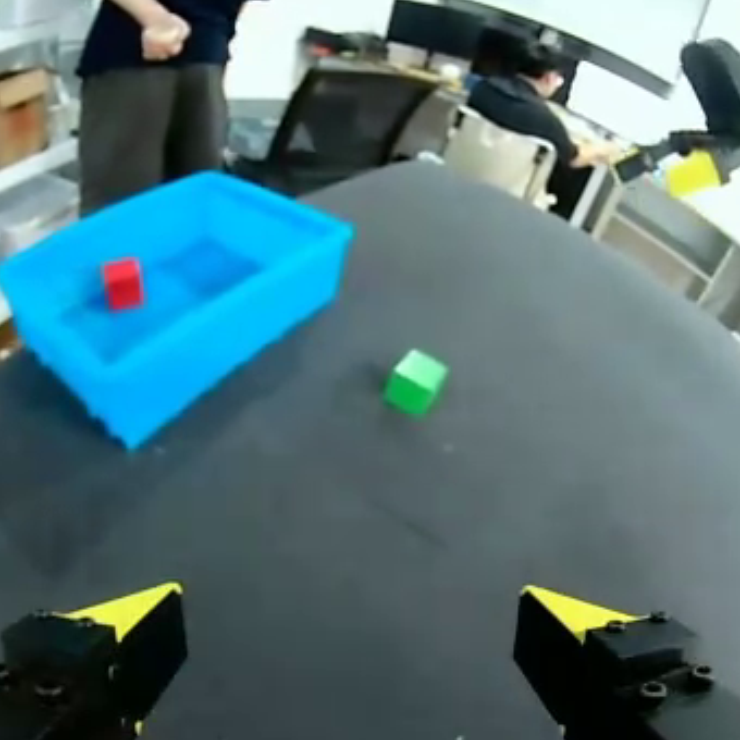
[request] would the green cube at column 416, row 381 be more than 0.83 inches across
(yes/no)
[reply] yes
[request] Camera-to-red cube at column 125, row 284 range? Tell me briefly.
[reply] The depth is 12 inches.
[request] When you look at this picture and think about how far things are from the camera, which would you say is nearer, the green cube at column 416, row 381 or the box? Tell me briefly.
[reply] That's the box.
[request] Quick check: how far is the box at column 190, row 358 from the red cube at column 125, row 284? Tell me briefly.
[reply] It comes to 5 inches.
